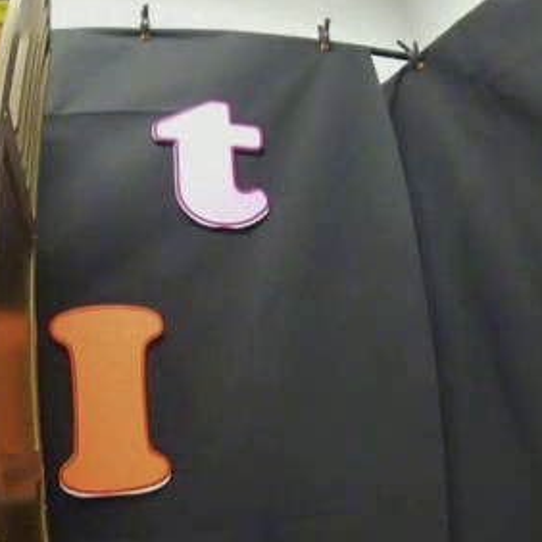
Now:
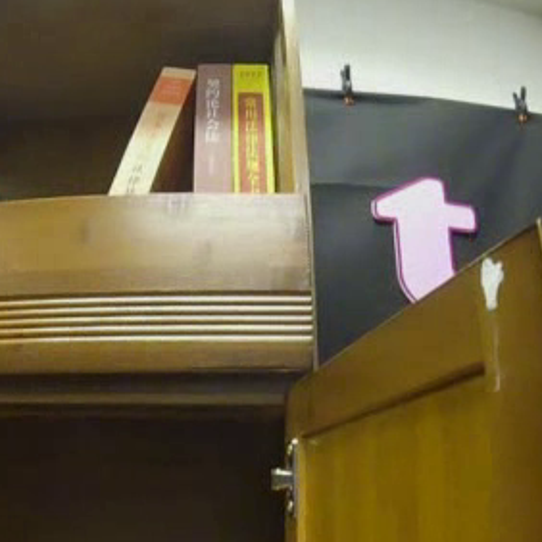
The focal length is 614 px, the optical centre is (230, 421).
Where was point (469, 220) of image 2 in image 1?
[255, 138]
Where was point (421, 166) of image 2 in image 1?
[210, 92]
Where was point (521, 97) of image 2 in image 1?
[325, 27]
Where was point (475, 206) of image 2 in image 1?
[262, 126]
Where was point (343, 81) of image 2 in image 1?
[141, 20]
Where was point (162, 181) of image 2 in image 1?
out of view
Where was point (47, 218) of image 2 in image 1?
out of view
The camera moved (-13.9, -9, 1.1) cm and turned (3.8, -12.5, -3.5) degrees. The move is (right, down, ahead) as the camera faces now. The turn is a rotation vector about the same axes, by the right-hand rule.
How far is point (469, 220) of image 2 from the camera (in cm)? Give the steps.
In image 1: (255, 138)
Lens distortion: too large to triangulate
Estimated depth ≈ 102.4 cm
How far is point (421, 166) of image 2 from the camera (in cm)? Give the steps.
In image 1: (210, 92)
Lens distortion: too large to triangulate
Estimated depth ≈ 105.5 cm
